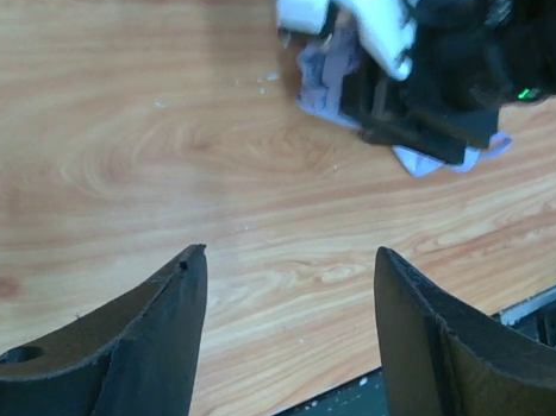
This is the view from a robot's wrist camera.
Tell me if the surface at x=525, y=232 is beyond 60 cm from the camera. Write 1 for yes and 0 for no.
0
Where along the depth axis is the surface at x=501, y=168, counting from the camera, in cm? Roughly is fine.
45 cm
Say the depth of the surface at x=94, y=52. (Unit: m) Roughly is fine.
0.28 m
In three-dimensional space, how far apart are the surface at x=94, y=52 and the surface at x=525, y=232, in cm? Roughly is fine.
39 cm
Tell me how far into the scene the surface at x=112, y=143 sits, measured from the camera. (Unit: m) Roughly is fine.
0.28 m
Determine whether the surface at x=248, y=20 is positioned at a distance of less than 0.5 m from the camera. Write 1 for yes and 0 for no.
1
